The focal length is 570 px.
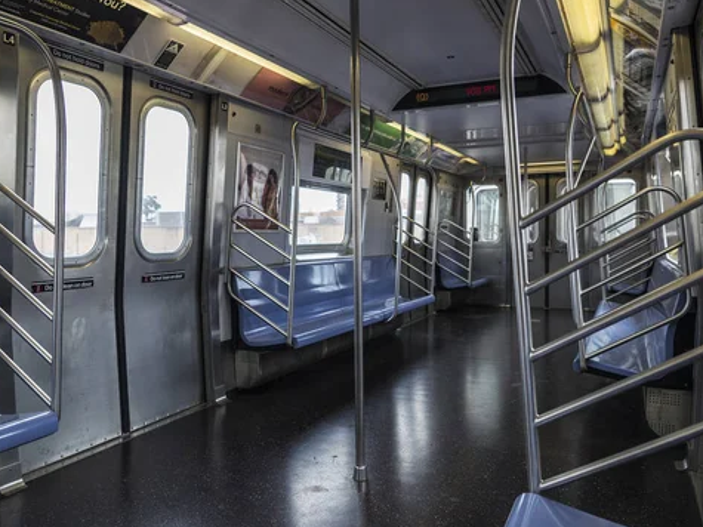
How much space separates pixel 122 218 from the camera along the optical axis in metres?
3.67

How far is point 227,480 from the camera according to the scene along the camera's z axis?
295 cm

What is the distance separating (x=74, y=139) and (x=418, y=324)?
5570mm

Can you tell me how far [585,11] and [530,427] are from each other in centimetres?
208

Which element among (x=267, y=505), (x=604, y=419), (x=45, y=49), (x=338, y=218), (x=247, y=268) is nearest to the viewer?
(x=45, y=49)

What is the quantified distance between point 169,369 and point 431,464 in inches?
77.9

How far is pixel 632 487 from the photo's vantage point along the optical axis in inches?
112

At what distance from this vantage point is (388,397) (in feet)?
14.7

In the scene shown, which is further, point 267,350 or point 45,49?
point 267,350

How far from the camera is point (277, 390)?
469 centimetres

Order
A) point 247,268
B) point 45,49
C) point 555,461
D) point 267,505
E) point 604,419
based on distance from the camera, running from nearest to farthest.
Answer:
point 45,49
point 267,505
point 555,461
point 604,419
point 247,268

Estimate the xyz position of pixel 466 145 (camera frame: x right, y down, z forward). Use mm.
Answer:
(1539, -1570, 7541)

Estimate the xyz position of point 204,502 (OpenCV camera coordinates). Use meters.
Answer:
(-0.70, 1.14, 2.71)

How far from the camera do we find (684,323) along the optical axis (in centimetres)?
294

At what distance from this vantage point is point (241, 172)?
4.58 meters

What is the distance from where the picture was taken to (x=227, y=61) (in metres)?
3.80

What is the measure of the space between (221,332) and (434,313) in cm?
534

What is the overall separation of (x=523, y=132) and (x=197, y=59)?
4297 mm

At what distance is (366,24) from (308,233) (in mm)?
2463

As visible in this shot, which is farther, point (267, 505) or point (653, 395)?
point (653, 395)

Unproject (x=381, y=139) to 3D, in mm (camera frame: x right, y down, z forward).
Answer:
(330, -1382, 6314)

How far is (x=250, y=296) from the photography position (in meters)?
4.65
